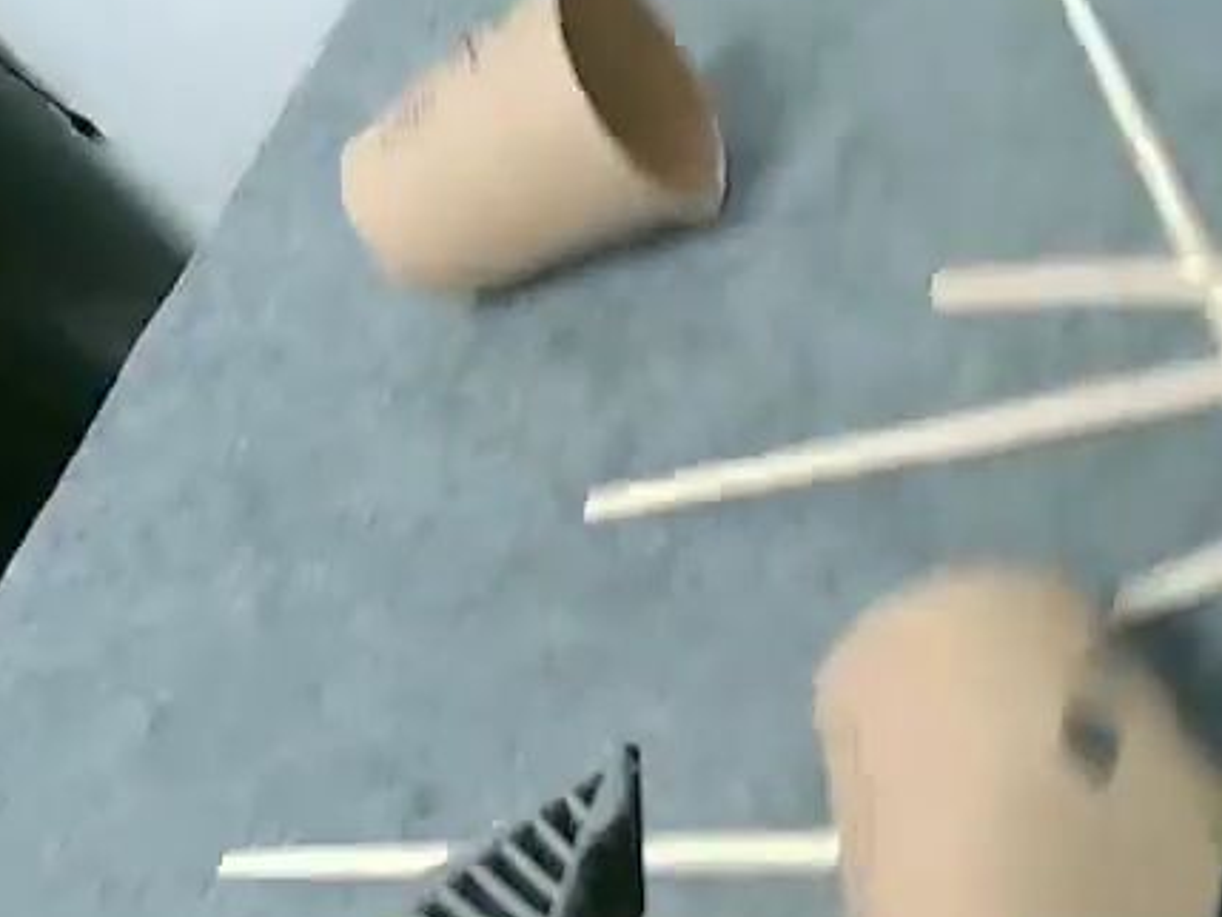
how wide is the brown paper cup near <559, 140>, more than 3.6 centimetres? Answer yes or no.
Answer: Yes
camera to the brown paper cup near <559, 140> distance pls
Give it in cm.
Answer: Approximately 32.9 centimetres
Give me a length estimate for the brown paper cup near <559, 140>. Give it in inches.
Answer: Approximately 4.1 inches
